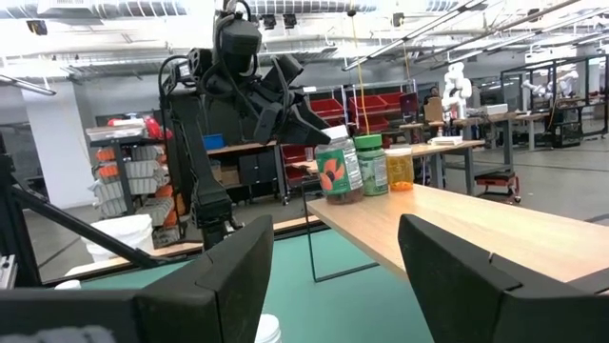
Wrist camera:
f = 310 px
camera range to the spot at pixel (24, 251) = 2 feet.
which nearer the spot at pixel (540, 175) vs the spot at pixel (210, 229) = The spot at pixel (210, 229).
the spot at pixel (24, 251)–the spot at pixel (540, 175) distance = 17 feet.
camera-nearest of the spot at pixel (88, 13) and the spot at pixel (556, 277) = The spot at pixel (556, 277).
